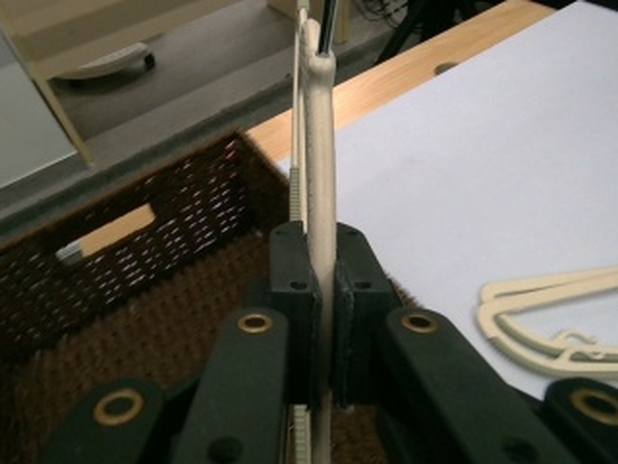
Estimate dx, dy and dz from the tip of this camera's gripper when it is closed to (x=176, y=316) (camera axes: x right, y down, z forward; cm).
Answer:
(-11.6, 6.7, 24.7)

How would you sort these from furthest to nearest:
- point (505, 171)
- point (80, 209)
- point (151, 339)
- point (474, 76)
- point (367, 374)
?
point (474, 76)
point (505, 171)
point (151, 339)
point (80, 209)
point (367, 374)

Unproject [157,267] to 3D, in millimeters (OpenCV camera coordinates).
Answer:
(-140, 33, 375)

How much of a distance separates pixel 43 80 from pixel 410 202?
122.1 centimetres

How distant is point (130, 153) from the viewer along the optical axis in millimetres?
1436

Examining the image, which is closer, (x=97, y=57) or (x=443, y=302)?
(x=443, y=302)

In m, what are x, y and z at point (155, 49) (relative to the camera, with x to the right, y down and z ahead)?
(-0.712, -0.846, 1.875)

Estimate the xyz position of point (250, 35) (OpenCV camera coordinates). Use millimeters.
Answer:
(-272, -895, 1891)

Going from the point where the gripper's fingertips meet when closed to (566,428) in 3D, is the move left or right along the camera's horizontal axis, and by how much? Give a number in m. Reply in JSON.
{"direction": "right", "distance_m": 0.035}

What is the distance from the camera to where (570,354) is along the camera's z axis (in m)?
0.333

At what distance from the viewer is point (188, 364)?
13.15 inches

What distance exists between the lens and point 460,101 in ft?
1.766

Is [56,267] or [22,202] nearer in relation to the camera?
[56,267]

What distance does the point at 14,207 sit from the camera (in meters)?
1.298

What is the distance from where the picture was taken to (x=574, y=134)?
1.609 feet

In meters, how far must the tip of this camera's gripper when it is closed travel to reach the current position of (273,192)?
0.220

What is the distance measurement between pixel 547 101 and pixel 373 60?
128.9 cm

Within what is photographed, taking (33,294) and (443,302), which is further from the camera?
(443,302)

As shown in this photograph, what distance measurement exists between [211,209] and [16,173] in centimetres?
122.9

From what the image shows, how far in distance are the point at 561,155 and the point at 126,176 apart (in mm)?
1280

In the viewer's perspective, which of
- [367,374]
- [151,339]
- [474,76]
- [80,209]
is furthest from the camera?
[474,76]

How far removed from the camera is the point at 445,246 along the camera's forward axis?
1.329ft

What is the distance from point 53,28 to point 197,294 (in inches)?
46.33

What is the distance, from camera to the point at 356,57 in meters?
1.736

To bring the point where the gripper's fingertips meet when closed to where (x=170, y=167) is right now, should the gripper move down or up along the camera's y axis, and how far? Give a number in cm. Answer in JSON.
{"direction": "up", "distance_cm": 5.8}

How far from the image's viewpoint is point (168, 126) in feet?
4.973

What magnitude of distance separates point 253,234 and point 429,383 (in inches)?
14.18
